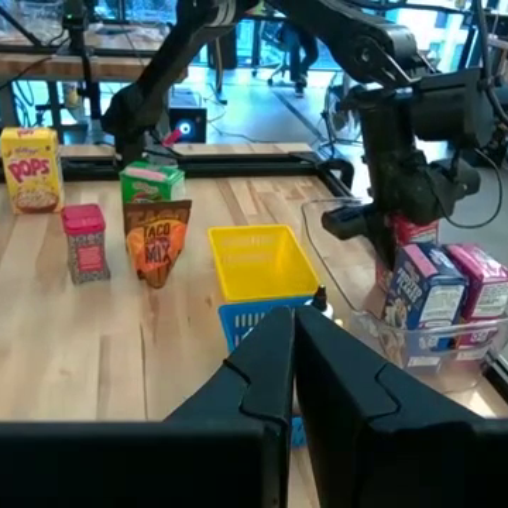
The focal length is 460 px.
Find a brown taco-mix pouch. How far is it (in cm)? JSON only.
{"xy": [155, 220], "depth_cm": 54.6}
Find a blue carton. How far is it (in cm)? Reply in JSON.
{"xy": [428, 282], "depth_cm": 41.9}
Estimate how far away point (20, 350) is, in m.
0.477
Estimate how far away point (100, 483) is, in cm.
3.6
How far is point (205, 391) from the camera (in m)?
0.067
